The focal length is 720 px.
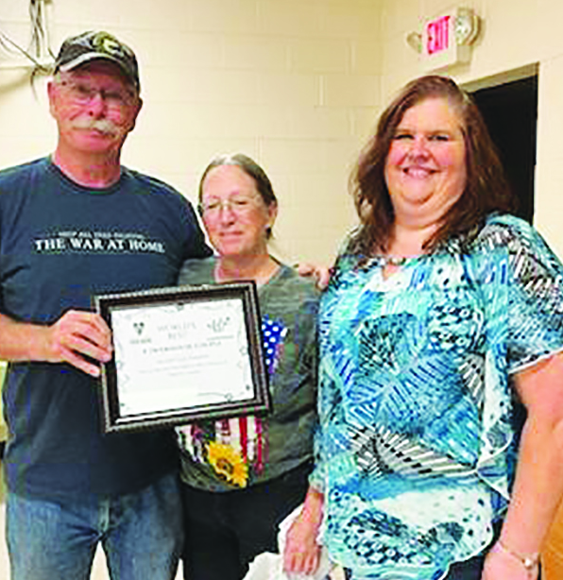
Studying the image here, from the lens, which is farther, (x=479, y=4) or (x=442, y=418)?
(x=479, y=4)

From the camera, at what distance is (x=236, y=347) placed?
1364 millimetres

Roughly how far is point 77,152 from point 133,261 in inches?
9.5

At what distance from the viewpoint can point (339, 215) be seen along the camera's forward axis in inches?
175

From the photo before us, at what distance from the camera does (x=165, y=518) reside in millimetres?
1522

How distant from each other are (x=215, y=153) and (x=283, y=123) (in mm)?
447

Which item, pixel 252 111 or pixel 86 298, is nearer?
pixel 86 298

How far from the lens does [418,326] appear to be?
118cm

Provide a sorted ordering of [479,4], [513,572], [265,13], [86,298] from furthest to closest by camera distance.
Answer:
[265,13] > [479,4] > [86,298] > [513,572]

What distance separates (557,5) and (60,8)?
8.25 feet

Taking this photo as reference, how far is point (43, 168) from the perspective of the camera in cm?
143

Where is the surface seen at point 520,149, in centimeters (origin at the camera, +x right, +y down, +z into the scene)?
(132, -78, 399)

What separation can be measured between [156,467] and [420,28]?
3.26m

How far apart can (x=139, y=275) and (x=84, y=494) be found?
1.45ft

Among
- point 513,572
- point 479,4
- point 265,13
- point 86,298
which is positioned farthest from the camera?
point 265,13

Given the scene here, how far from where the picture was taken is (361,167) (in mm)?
1395

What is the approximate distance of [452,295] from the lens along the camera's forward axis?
1.16m

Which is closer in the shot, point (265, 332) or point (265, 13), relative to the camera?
point (265, 332)

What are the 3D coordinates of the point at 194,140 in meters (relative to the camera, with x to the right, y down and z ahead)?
(-0.50, -0.86, 4.14)

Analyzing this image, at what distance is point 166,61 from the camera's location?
405 cm

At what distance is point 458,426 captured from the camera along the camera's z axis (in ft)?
3.82

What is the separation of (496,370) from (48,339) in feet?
2.56

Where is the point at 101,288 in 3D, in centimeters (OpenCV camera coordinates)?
(-35, 0, 140)
